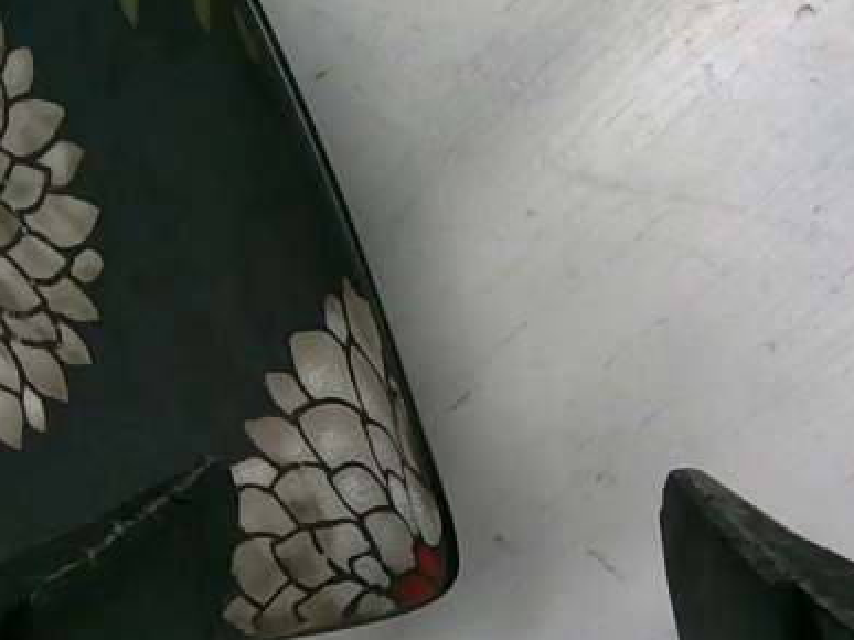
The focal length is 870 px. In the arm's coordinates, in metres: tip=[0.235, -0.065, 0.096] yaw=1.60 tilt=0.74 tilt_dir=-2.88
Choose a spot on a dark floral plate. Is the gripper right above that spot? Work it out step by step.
Dark floral plate: at (78, 276)
Going straight down, the gripper lands at: (526, 397)
Gap right in the picture ≈ -0.111 m
Gap up in the picture ≈ 0.033 m
Picture right, in the arm's axes = (cos(yaw), sin(yaw)) = (cos(1.60), sin(1.60)) = (-0.029, 1.000)
Picture up, in the arm's axes = (-sin(yaw), cos(yaw)) = (-1.000, -0.029)
Move = gap right · picture right + gap up · picture up = -0.111 · (-0.029, 1.000) + 0.033 · (-1.000, -0.029) = (-0.030, -0.112) m
Goal = tip + move = (0.235, -0.065) + (-0.030, -0.112) = (0.205, -0.177) m
Length of the move = √((-0.030)² + (-0.112)²) = 0.116 m
Lined up (within 0.02 m)? 0.116 ≥ 0.02, so no
